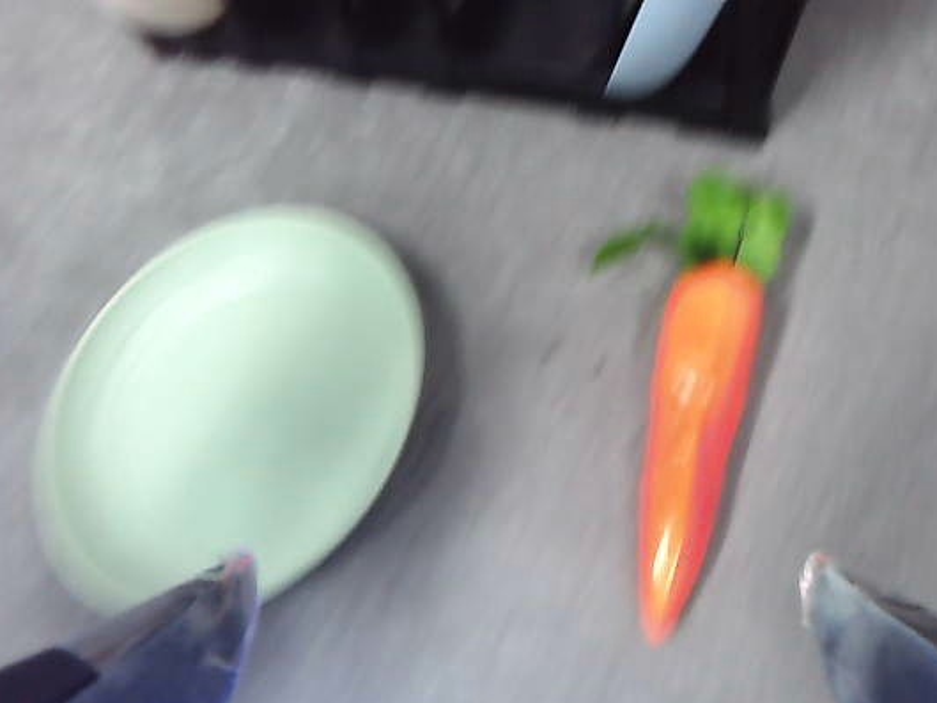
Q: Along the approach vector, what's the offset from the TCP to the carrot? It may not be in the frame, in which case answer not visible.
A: 16.3 centimetres
